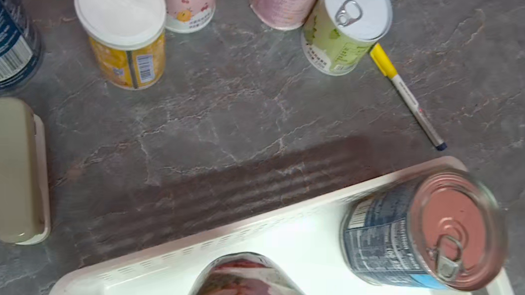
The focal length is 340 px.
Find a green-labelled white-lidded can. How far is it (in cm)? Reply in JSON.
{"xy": [350, 16], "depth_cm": 33.1}
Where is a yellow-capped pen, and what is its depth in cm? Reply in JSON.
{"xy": [410, 103], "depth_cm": 39.5}
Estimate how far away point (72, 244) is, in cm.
28.5
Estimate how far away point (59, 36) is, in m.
0.317
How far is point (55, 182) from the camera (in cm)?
29.1
